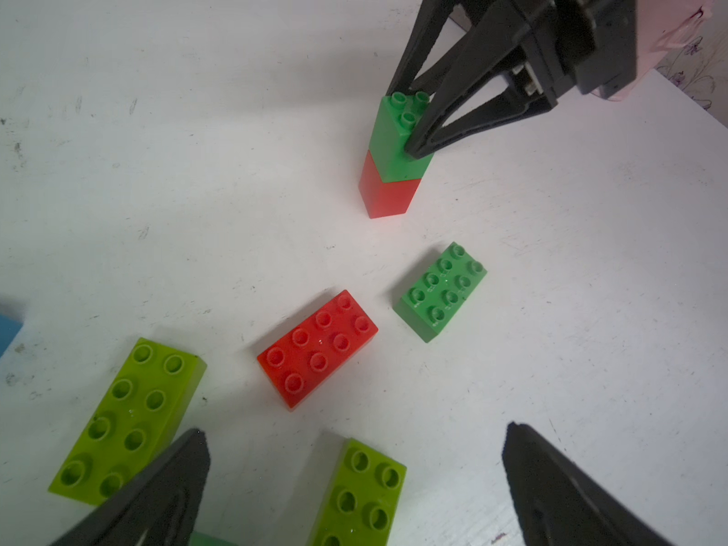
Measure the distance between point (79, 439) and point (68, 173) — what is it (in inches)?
6.73

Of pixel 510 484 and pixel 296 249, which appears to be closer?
pixel 510 484

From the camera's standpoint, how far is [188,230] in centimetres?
20.5

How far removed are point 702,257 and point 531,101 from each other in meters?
0.290

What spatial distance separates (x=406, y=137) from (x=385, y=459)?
6.46 inches

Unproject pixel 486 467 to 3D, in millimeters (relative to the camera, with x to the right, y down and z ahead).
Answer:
(70, 105, 179)

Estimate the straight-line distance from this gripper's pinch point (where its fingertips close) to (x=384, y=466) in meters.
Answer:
0.066

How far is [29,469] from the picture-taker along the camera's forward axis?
0.138 metres

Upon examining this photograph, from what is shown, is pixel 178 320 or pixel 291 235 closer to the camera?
pixel 178 320

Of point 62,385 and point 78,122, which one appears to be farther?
point 78,122

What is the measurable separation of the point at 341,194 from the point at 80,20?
291mm

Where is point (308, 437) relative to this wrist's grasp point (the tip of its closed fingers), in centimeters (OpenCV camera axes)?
(-2.9, 3.5, 7.1)

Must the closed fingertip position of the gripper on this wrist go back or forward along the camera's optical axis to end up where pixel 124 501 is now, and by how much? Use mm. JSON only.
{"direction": "back", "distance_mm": 30}

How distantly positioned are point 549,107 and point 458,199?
0.361ft

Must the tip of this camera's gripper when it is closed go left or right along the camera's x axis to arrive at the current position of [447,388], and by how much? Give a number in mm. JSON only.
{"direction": "right", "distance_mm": 54}

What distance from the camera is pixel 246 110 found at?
26.6cm

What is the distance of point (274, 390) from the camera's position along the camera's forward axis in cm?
17.4

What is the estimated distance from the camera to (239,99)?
271 millimetres

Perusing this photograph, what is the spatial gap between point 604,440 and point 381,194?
0.211m

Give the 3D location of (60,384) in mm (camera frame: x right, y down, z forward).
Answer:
(-155, 53, 154)

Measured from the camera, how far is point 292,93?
0.289 meters

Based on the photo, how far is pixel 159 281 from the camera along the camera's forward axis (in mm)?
187

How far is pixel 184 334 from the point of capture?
0.177 metres

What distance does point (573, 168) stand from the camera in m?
0.328

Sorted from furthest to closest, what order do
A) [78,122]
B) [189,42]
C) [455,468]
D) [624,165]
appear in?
1. [624,165]
2. [189,42]
3. [78,122]
4. [455,468]

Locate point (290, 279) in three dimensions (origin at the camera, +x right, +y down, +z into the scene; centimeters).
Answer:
(-5.0, 0.4, 20.5)

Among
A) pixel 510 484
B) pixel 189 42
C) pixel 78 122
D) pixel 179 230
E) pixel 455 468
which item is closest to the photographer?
pixel 510 484
